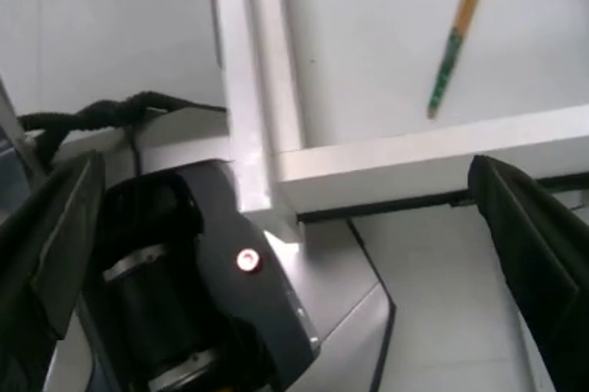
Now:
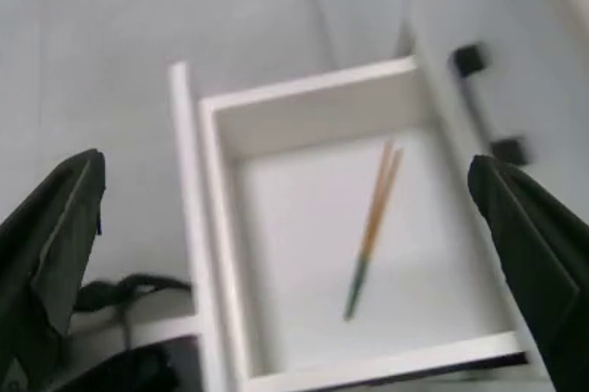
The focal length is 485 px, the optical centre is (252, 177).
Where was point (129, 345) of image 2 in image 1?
[140, 170]
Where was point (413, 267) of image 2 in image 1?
[526, 46]
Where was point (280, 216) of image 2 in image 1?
out of view
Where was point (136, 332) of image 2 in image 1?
[149, 156]
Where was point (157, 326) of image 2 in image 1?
[174, 149]
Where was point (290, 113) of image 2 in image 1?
out of view
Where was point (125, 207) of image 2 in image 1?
[140, 36]
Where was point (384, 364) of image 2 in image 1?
[503, 132]
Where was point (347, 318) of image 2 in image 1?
[427, 110]
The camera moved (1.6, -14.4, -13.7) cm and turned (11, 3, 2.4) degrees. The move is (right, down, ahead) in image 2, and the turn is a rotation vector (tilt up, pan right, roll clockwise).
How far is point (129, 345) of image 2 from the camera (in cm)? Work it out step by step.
Same point in image 1: (140, 170)
Lens distortion: small
With the camera's turn undone = (140, 170) rotated by (-11, -3, -2.4) degrees = (112, 270)
Parallax in y = 270 − 345 = -75 px
Pixels from centre = 270 − 177 = 93 px
Depth = (focal length × move down − pixels from centre × move ahead) / parallax = (485 × (-14.4) − 93 × (-13.7)) / (-75) = (-6984 − (-1274.1)) / (-75) = -5709.9 / (-75) = 76.1 cm
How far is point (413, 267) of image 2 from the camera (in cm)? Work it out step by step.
Same point in image 1: (526, 46)
Lens distortion: small
With the camera's turn undone = (526, 46) rotated by (-11, -3, -2.4) degrees = (482, 134)
Parallax in y = 134 − 267 = -133 px
Pixels from centre = 134 − 177 = -43 px
Depth = (focal length × move down − pixels from centre × move ahead) / parallax = (485 × (-14.4) − (-43) × (-13.7)) / (-133) = (-6984 − 589.1) / (-133) = -7573.1 / (-133) = 56.9 cm
